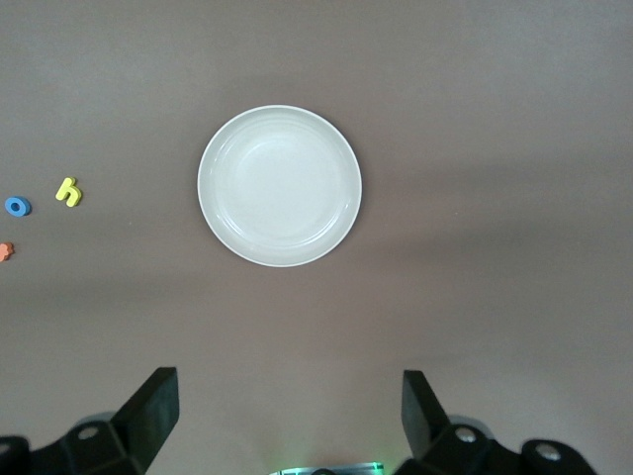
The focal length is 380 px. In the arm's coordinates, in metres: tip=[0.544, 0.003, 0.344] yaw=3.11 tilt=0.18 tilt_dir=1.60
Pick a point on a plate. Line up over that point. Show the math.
Plate: at (280, 188)
Spot straight below the gripper: (304, 206)
Gap right in the picture ~ -0.030 m
Gap up in the picture ~ 0.024 m
Picture right, in the arm's axes = (cos(yaw), sin(yaw)) = (cos(3.11), sin(3.11)) = (-1.000, 0.032)
Picture up, in the arm's axes = (-sin(yaw), cos(yaw)) = (-0.032, -1.000)
Move = gap right * picture right + gap up * picture up = -0.030 * (-1.000, 0.032) + 0.024 * (-0.032, -1.000) = (0.029, -0.025) m
New position = tip + move = (0.544, 0.003) + (0.029, -0.025) = (0.573, -0.022) m
Distance to move = sqrt(0.029**2 + (-0.025)**2) = 0.038 m
Lined up before the move (within 0.02 m)? 0.038 >= 0.02, so no
